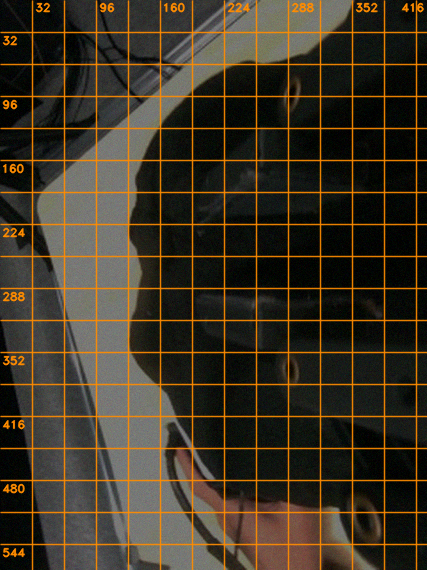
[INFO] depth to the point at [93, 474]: 1191 mm.
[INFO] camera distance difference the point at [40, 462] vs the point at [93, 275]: 770 mm.
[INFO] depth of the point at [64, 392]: 1276 mm.
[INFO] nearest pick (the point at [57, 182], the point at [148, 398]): The point at [148, 398].
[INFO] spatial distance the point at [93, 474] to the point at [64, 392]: 276 mm.
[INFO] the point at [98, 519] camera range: 1168 mm.
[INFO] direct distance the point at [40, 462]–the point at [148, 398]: 1076 mm.
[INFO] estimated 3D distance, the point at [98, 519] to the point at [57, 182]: 1071 mm.
